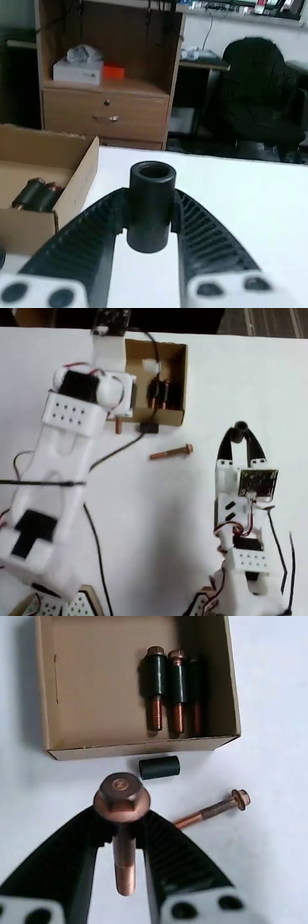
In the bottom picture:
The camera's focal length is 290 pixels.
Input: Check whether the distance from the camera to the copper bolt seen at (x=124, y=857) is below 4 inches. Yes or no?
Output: no
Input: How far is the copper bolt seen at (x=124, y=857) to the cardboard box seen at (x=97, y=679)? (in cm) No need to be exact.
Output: roughly 21 centimeters
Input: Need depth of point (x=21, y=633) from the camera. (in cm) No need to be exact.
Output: roughly 29 centimeters
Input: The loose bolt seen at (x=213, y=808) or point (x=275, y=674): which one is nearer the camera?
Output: the loose bolt seen at (x=213, y=808)
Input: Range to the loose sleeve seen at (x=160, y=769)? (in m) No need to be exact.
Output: roughly 0.27 meters
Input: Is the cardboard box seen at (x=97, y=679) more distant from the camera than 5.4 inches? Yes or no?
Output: yes
